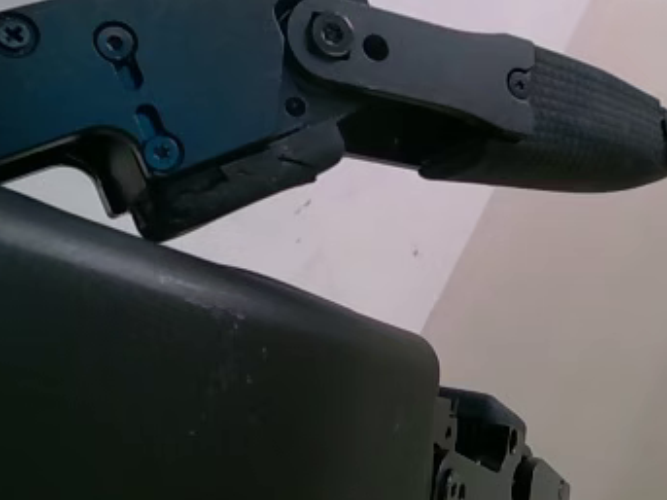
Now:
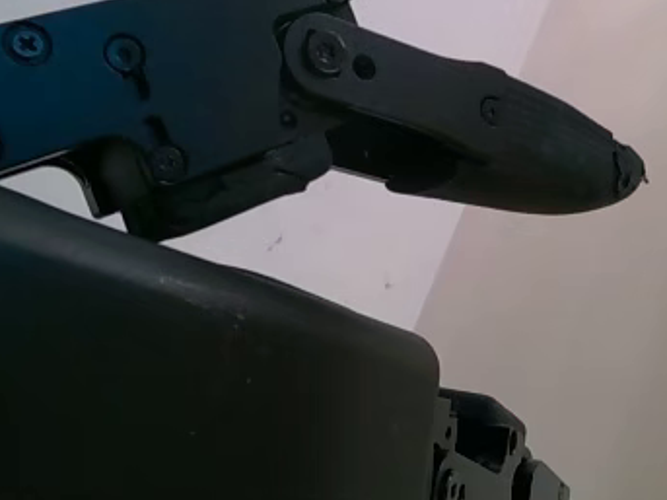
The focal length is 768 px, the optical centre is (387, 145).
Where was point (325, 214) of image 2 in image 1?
[356, 181]
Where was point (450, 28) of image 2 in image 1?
out of view
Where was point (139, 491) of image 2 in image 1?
on the gripper
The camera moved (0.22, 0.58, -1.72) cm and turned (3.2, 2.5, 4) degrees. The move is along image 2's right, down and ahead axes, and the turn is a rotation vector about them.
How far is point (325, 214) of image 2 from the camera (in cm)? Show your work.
Match in image 1: (356, 181)
Lens distortion: small
With the camera's turn undone = (356, 181) rotated by (-3.2, -2.5, -4) degrees = (326, 228)
Disparity in y = 228 - 214 = 14 px
Pixels from centre = 228 - 145 = 83 px
Depth = (focal length × move down - pixels from centre × move ahead) / disparity = (768 × 0.58 - 83 × (-1.72)) / 14 = (445.44 - (-142.76)) / 14 = 588.2 / 14 = 42.0 cm
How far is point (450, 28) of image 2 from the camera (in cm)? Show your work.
Match in image 1: out of view, so can't triangulate
Depth by eye ≈ 47.3 cm
